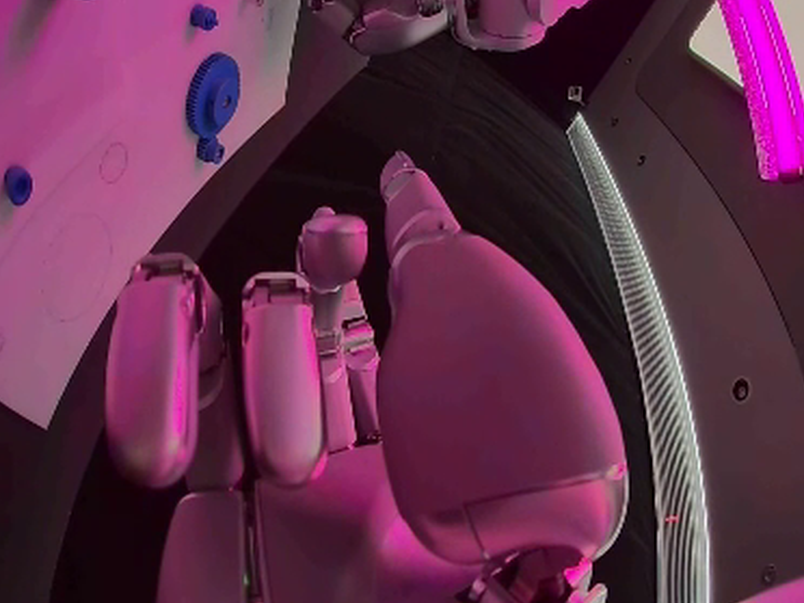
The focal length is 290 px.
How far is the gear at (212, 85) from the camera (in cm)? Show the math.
Real size ≈ 5.7 cm
Edges: (212, 55), (212, 137)
Apparent size = 137 - 55 = 82 px
Distance = focal length × real size / apparent size = 290 × 5.7 / 82 = 20.2 cm
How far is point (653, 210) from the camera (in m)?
1.358
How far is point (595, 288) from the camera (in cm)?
124.1
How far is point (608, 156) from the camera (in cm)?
191.0
